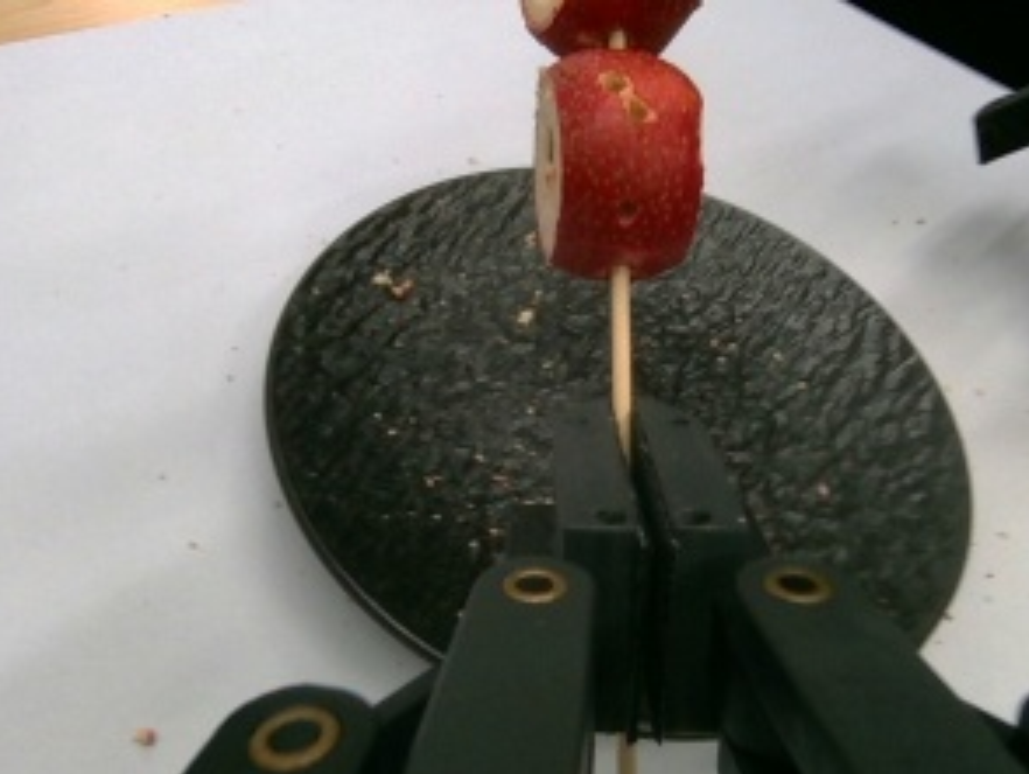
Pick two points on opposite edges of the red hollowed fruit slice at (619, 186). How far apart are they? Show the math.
True size ≈ 2.7 cm
Endpoints: (619, 50), (619, 264)
Size in pixels = 264 − 50 = 214 px
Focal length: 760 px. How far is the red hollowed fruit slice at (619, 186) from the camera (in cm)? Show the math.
Distance from the camera = focal length × true size ÷ size in pixels = 760 × 2.7 ÷ 214 = 9.6 cm
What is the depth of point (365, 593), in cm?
17.1
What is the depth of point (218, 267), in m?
0.258
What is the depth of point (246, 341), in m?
0.240
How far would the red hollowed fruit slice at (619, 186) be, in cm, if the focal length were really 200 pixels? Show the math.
Distance from the camera = focal length × true size ÷ size in pixels = 200 × 2.7 ÷ 214 = 2.5 cm
